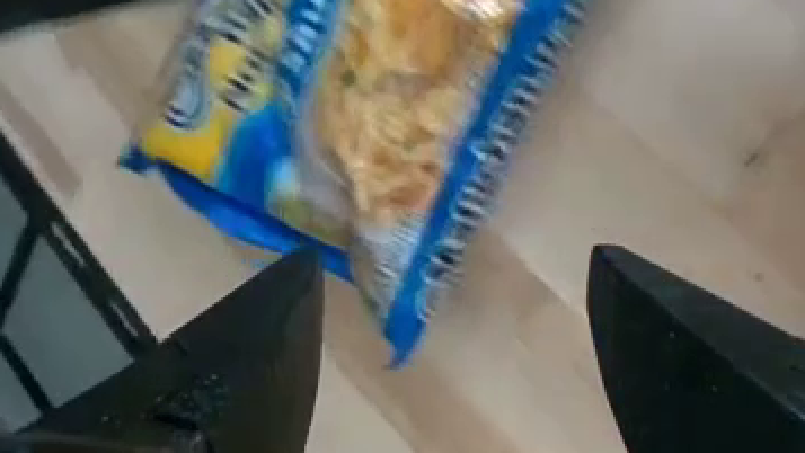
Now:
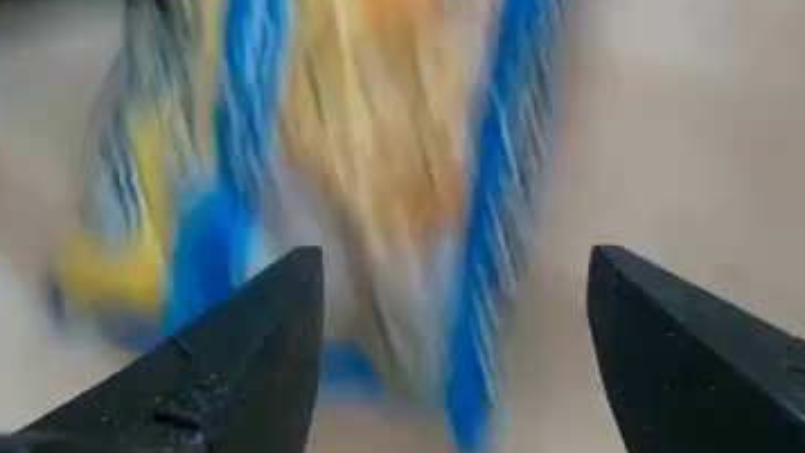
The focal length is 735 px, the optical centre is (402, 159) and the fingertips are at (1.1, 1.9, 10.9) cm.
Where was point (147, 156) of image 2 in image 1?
[220, 73]
